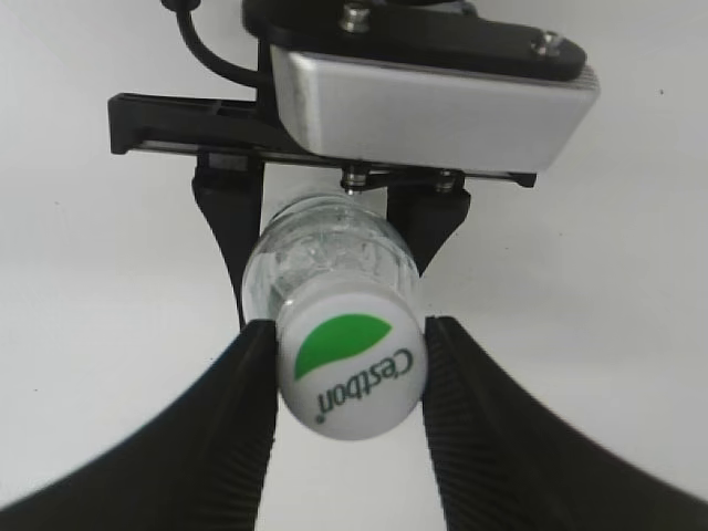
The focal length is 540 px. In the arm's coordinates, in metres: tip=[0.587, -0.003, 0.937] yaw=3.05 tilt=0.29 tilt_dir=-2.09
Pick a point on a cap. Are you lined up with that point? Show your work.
Cap: at (351, 377)
Going straight down, the gripper lands at: (351, 358)
Offset right in the picture: about -0.002 m
Offset up in the picture: about 0.001 m
Picture right, in the arm's axes = (cos(yaw), sin(yaw)) = (cos(3.05), sin(3.05)) = (-0.996, 0.091)
Picture up, in the arm's axes = (-sin(yaw), cos(yaw)) = (-0.091, -0.996)
Move = offset right * picture right + offset up * picture up = -0.002 * (-0.996, 0.091) + 0.001 * (-0.091, -0.996) = (0.002, -0.001) m
Goal = tip + move = (0.587, -0.003) + (0.002, -0.001) = (0.589, -0.004) m
Length of the move = sqrt(0.002^2 + (-0.001)^2) = 0.002 m
Lined up (within 0.02 m)? 0.002 < 0.02, so yes
